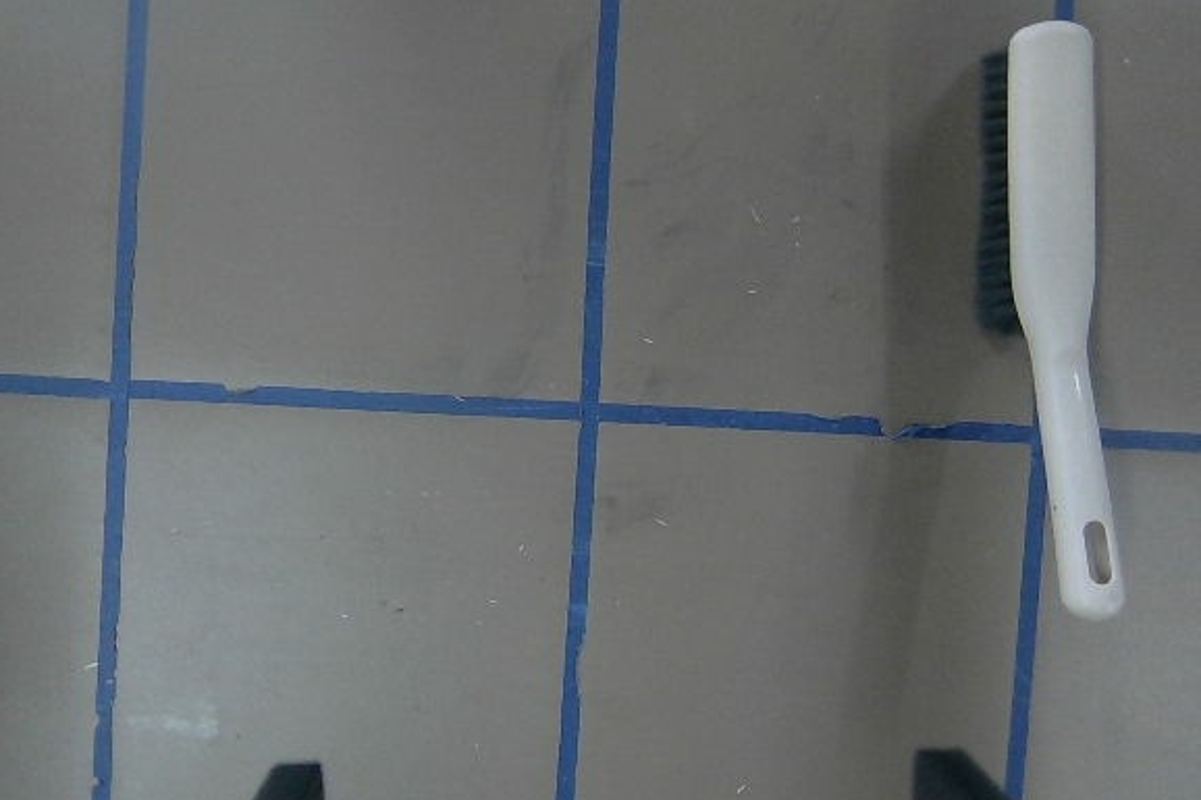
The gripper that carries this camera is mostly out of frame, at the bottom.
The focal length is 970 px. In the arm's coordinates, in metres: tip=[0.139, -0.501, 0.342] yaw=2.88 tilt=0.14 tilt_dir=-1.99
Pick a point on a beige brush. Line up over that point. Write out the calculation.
Beige brush: at (1052, 242)
Spot straight below the gripper: (556, 562)
Gap right in the image ≈ 0.232 m
Gap up in the image ≈ 0.150 m
Image right, in the arm's axes = (cos(yaw), sin(yaw)) = (cos(2.88), sin(2.88)) = (-0.966, 0.259)
Image up, in the arm's axes = (-sin(yaw), cos(yaw)) = (-0.259, -0.966)
Move = gap right × image right + gap up × image up = 0.232 × (-0.966, 0.259) + 0.150 × (-0.259, -0.966) = (-0.263, -0.085) m
New position = tip + move = (0.139, -0.501) + (-0.263, -0.085) = (-0.124, -0.586) m
Distance to move = √((-0.263)² + (-0.085)²) = 0.276 m
Lined up to begin with (within 0.02 m)? 0.276 ≥ 0.02, so no
